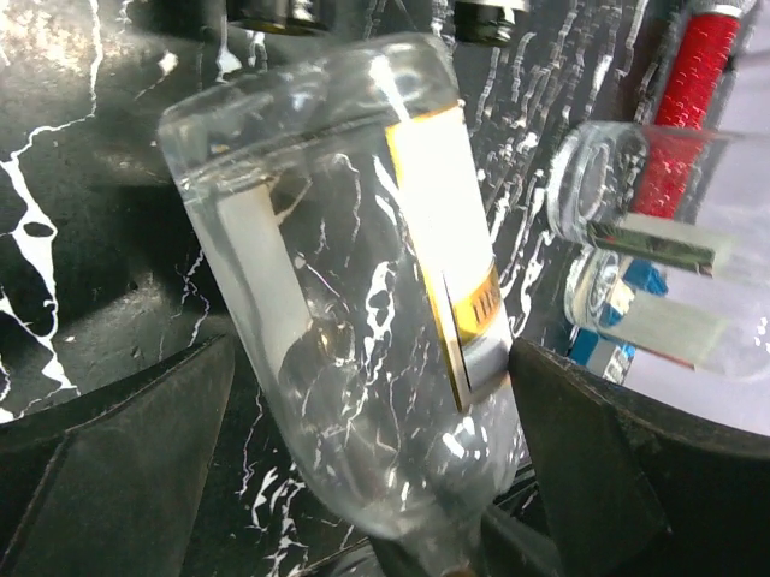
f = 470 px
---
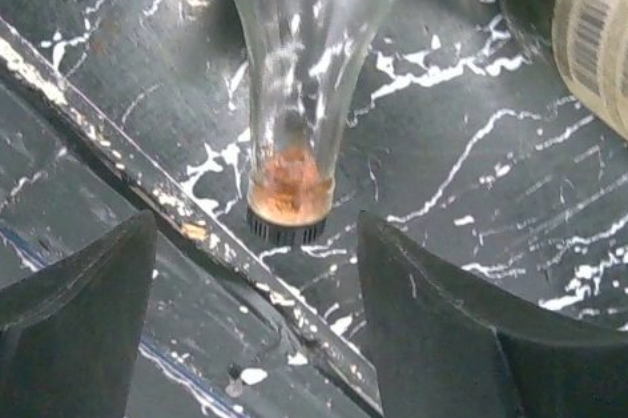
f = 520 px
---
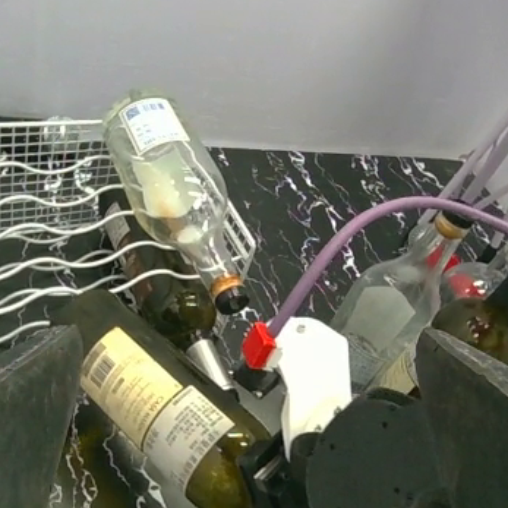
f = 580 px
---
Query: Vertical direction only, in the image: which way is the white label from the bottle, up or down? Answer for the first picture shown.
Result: down
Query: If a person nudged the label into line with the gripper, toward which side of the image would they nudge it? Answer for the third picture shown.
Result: right
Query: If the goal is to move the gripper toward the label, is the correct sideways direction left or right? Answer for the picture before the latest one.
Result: right
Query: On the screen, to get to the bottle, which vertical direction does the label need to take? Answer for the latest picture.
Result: down
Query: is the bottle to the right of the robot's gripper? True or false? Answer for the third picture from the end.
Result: True
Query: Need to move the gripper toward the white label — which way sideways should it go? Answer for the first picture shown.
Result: right
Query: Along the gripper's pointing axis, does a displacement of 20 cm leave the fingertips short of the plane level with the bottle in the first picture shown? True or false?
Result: False
